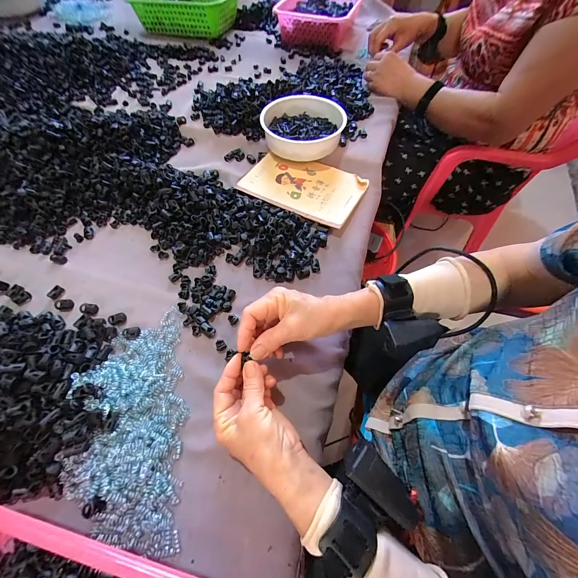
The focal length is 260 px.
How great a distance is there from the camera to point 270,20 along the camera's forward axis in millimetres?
858

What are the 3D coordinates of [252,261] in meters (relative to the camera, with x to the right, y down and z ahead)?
(-0.057, -0.044, 0.416)

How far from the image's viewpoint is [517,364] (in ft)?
0.746

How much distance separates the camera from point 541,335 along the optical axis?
0.220m

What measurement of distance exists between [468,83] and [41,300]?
36.99 inches

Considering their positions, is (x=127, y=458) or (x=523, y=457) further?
(x=127, y=458)

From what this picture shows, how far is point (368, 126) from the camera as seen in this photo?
0.579 m

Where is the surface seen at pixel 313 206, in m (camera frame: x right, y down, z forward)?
(0.043, -0.145, 0.464)

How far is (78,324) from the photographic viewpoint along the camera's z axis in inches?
13.90

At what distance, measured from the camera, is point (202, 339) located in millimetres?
349

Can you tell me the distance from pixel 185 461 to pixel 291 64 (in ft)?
3.043

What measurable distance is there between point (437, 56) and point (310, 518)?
3.700 feet

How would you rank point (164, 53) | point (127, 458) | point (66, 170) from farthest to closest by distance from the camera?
1. point (164, 53)
2. point (66, 170)
3. point (127, 458)

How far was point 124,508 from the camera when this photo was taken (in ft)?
0.847

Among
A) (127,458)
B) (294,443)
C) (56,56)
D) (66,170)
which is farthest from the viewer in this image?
(56,56)

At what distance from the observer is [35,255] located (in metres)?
0.418

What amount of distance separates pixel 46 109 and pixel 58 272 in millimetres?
435

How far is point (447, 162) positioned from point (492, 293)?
1.566ft

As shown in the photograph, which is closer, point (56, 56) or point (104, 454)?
point (104, 454)

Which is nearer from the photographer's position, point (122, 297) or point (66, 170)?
point (122, 297)

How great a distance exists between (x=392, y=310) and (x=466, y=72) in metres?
0.688

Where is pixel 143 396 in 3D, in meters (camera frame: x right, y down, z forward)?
(-0.168, 0.125, 0.307)

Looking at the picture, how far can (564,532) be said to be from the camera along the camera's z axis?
15.0 cm
